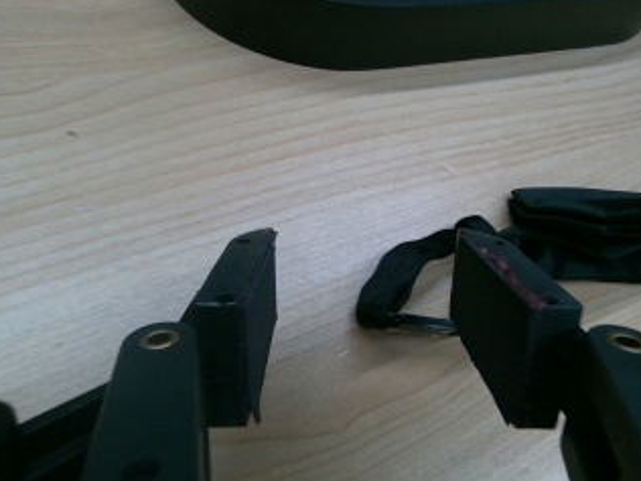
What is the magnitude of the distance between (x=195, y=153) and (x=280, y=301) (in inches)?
2.37

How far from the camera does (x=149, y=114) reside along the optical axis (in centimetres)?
15.3

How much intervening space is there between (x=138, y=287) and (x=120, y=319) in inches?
0.39

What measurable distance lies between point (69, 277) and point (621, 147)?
0.730 ft

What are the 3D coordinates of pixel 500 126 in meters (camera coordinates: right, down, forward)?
(0.076, -0.048, 0.186)

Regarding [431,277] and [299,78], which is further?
[299,78]

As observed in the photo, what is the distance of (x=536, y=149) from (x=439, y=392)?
0.116 m

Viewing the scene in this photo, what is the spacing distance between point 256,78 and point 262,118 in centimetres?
2.2

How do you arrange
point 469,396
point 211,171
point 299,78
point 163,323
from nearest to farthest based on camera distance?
point 163,323 < point 469,396 < point 211,171 < point 299,78

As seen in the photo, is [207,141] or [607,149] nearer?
[207,141]

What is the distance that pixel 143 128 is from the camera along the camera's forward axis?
0.150 meters

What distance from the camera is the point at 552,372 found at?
0.073 metres

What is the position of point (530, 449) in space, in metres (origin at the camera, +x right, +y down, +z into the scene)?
(0.057, 0.057, 0.119)

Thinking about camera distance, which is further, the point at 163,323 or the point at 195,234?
the point at 195,234

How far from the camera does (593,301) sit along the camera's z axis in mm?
148

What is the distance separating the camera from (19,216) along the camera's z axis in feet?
0.412

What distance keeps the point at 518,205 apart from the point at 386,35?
0.084 meters

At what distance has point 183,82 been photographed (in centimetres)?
16.4

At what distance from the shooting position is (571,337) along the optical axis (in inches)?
2.79

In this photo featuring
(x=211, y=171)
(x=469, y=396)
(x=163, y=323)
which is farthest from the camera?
(x=211, y=171)

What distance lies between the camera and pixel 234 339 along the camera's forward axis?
73 millimetres

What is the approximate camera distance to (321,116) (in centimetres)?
16.9

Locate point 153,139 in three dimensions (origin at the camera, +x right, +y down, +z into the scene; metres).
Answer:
(-0.056, -0.034, 0.148)
